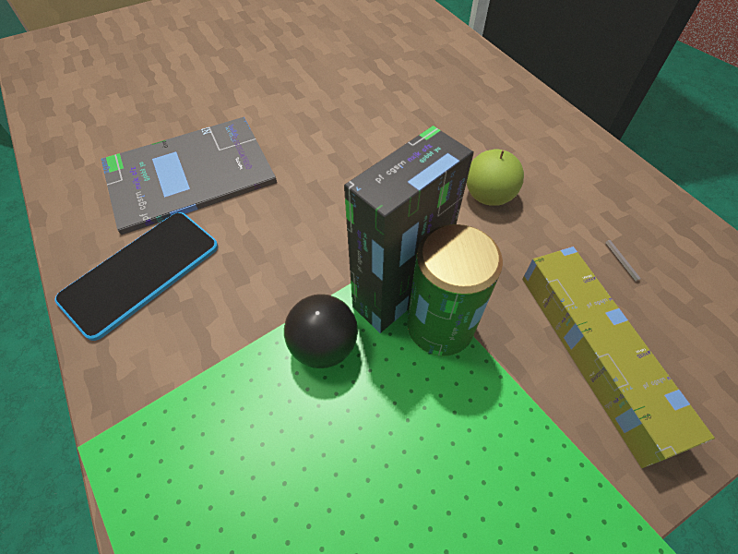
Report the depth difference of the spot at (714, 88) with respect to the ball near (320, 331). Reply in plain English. by 1.767m
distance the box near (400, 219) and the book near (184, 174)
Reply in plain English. Estimated: 0.354m.
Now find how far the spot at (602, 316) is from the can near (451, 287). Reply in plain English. I'd say 0.174m.
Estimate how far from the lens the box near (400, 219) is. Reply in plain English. Close to 0.318m.
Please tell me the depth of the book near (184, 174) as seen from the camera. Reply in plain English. Depth: 0.555m.
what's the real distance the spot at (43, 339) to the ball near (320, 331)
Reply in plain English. That's roughly 1.463m.
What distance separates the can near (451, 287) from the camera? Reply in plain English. It's 0.333m away.
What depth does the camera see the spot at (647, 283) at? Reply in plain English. It's 0.476m away.
